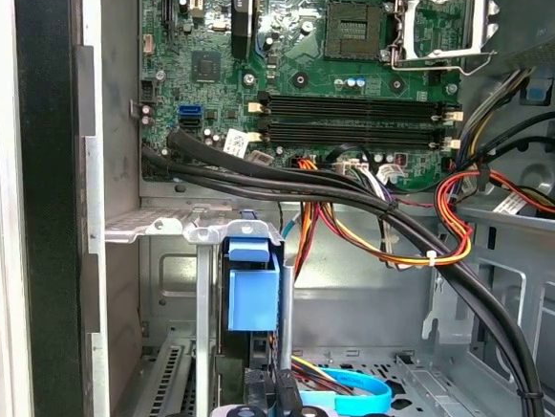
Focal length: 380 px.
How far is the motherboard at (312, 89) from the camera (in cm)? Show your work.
Actual size ≈ 24.2 cm
Edge pixels: (140, 89), (458, 89)
Size in pixels = 458 - 140 = 318 px
Distance = focal length × actual size / size in pixels = 380 × 24.2 / 318 = 28.9 cm
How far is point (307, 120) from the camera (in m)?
0.29
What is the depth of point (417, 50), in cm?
28.5
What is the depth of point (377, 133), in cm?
28.8
